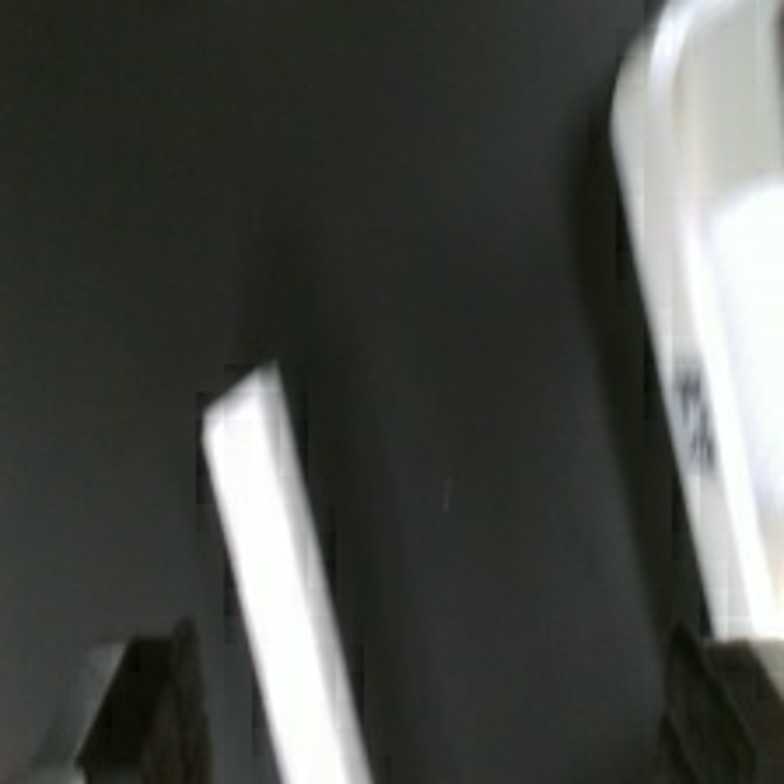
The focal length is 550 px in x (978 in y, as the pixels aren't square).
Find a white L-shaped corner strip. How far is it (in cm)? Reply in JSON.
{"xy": [250, 442], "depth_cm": 18.8}
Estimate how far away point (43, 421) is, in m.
0.216
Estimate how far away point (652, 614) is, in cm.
22.0
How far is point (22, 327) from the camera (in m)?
0.214
